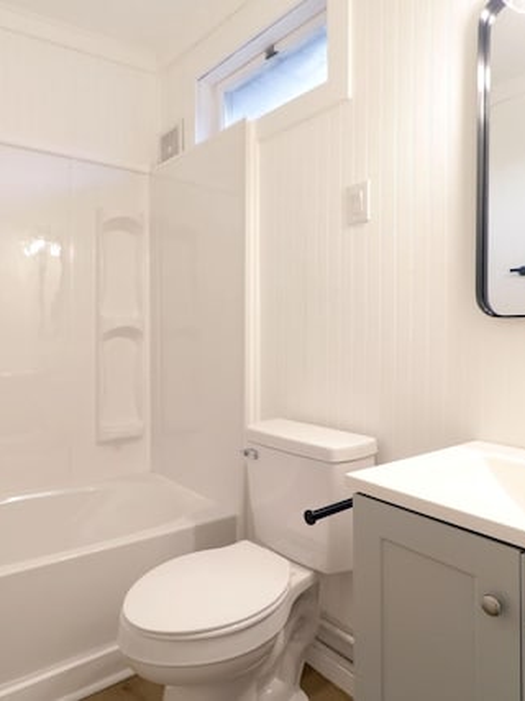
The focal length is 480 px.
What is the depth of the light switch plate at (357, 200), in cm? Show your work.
Edges: (357, 182), (357, 225)
Physical span ≈ 13.3 cm
Span in pixels = 225 − 182 = 43 px
Depth = focal length × physical span ÷ span in pixels = 480 × 13.3 ÷ 43 = 148.5 cm
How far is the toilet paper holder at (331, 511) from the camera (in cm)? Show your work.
Edges: (303, 519), (353, 505)
Physical span ≈ 12.3 cm
Span in pixels = √((353 − 303)² + (519 − 505)²) = 52 px
Depth = focal length × physical span ÷ span in pixels = 480 × 12.3 ÷ 52 = 113.5 cm
